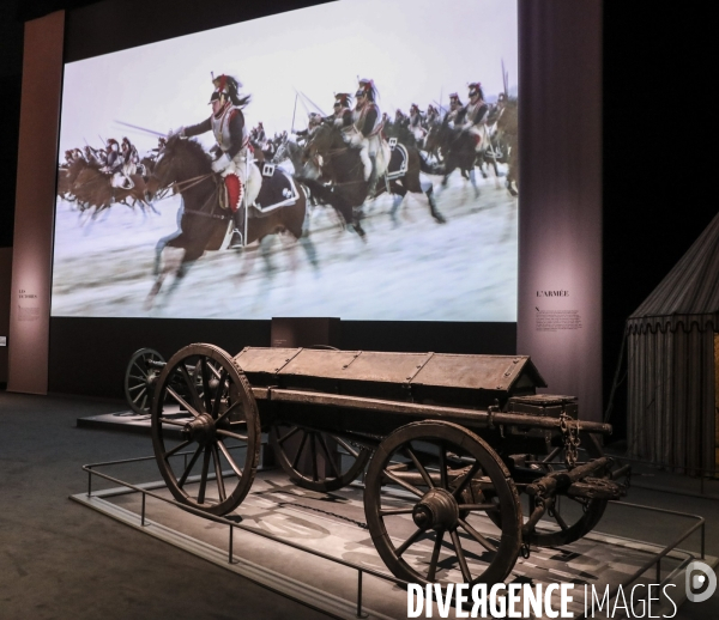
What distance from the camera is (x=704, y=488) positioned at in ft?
19.8

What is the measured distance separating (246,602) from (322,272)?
615 centimetres

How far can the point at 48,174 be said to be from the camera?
41.5 feet

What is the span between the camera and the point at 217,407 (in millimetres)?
4484

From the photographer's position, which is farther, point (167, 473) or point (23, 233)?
point (23, 233)

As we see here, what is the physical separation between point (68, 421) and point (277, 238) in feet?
12.3

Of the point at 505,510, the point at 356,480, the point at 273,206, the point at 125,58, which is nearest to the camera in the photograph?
the point at 505,510

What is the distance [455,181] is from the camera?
8406mm

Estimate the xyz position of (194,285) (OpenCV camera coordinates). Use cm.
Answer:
(-241, -36, 1050)

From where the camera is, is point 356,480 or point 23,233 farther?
point 23,233

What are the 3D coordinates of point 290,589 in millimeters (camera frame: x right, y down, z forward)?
(-330, 1341, 3445)

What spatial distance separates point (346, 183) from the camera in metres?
9.21

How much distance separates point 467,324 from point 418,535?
17.0ft

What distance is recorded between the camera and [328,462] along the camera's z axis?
546 cm

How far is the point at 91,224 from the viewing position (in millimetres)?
11977

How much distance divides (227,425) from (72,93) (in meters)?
10.1

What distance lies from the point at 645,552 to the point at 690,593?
1.75ft

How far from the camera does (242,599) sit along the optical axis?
337 centimetres

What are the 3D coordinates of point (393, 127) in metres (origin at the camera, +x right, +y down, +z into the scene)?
(0.42, -2.25, 8.87)

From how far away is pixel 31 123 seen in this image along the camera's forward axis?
1295cm

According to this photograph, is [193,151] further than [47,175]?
No

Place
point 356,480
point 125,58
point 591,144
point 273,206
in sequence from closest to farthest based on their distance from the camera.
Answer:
point 356,480
point 591,144
point 273,206
point 125,58

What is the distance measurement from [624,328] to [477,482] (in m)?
5.25
